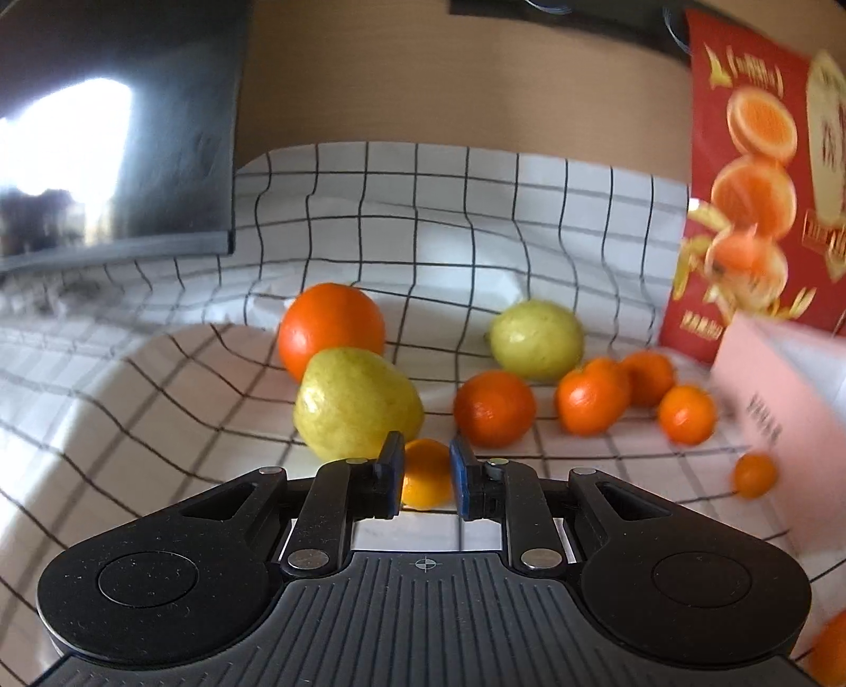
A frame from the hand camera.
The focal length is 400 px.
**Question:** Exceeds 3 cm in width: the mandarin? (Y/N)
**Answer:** Y

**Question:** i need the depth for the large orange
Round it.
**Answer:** 23 cm

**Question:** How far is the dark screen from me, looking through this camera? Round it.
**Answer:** 21 cm

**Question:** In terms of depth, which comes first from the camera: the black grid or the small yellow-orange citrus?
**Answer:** the small yellow-orange citrus

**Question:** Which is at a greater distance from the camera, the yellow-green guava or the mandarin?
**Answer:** the mandarin

